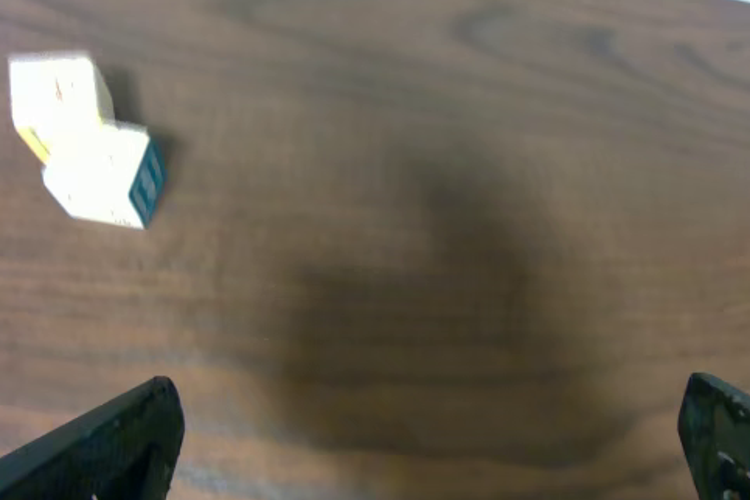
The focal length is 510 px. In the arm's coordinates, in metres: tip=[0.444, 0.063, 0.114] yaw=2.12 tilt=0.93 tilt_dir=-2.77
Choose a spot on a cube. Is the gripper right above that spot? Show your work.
Cube: pixel (103, 173)
Going straight down, the gripper lands at: (353, 461)
Offset right in the picture ~ -0.107 m
Offset up in the picture ~ 0.097 m
Picture right, in the arm's axes = (cos(yaw), sin(yaw)) = (cos(2.12), sin(2.12)) = (-0.522, 0.853)
Picture up, in the arm's axes = (-sin(yaw), cos(yaw)) = (-0.853, -0.522)
Move = offset right * picture right + offset up * picture up = -0.107 * (-0.522, 0.853) + 0.097 * (-0.853, -0.522) = (-0.027, -0.142) m
Target = tip + move = (0.444, 0.063) + (-0.027, -0.142) = (0.417, -0.079) m
Length of the move = sqrt((-0.027)**2 + (-0.142)**2) = 0.145 m
Lined up (within 0.02 m)? 0.145 >= 0.02, so no
